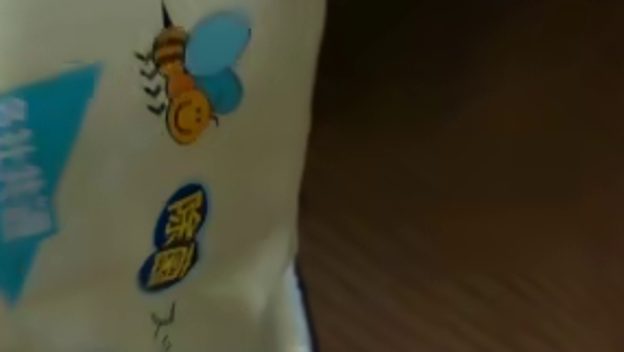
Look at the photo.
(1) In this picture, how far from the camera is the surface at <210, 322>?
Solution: approximately 13.7 cm
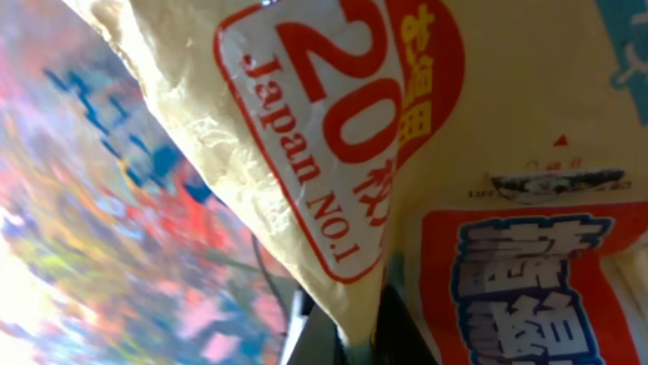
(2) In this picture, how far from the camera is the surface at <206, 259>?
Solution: approximately 123.0 cm
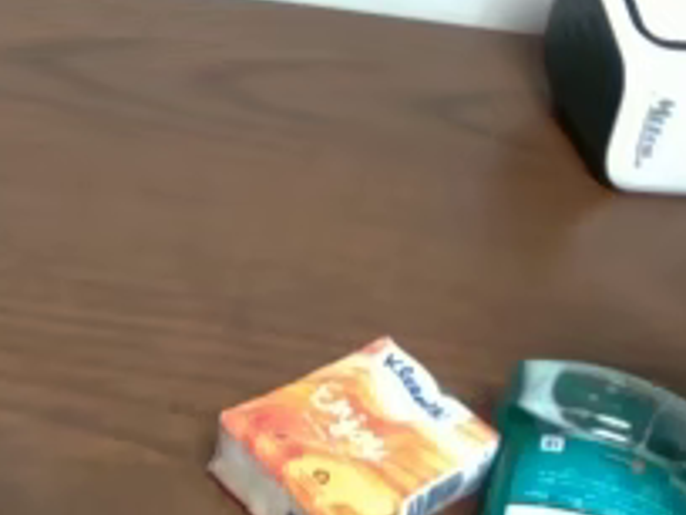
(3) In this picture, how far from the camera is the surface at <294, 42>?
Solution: approximately 57.8 cm
